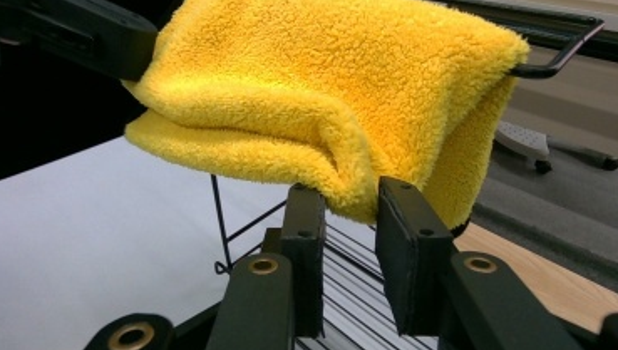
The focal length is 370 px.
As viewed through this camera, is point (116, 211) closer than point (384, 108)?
No

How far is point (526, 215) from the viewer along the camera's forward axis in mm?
1389

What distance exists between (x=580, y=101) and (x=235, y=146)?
4.483 ft

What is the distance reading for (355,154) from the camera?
9.9 cm

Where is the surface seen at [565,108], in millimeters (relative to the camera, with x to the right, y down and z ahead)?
(842, -220, 1169)

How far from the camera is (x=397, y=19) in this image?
0.116 m

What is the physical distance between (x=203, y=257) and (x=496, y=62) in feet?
1.184

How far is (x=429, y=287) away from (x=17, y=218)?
1.699 ft

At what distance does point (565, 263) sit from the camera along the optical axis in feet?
3.925

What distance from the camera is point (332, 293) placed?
0.357 metres

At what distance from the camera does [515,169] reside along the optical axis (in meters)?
1.624

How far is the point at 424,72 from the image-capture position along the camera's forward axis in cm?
9.8

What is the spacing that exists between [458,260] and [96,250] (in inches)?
16.74

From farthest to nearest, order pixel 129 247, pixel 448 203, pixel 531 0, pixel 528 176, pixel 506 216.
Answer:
1. pixel 528 176
2. pixel 506 216
3. pixel 531 0
4. pixel 129 247
5. pixel 448 203

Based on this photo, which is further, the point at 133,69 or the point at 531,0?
the point at 531,0

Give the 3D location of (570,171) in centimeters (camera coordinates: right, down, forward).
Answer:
(119.2, -1.5, 161.7)

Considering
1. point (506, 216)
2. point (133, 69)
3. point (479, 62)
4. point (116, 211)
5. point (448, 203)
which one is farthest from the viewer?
point (506, 216)

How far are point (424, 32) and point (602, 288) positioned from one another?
1.432 ft

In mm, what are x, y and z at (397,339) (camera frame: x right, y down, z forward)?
(79, 146, 317)

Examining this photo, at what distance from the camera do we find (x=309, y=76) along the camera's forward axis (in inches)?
5.45

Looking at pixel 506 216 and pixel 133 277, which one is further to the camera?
pixel 506 216

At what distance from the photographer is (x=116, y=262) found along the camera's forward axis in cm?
38.5

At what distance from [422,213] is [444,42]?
0.158 feet
